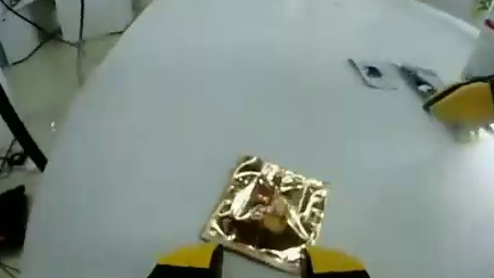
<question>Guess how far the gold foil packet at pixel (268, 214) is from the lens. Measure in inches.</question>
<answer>5 inches</answer>
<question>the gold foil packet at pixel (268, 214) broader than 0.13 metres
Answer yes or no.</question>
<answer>no</answer>
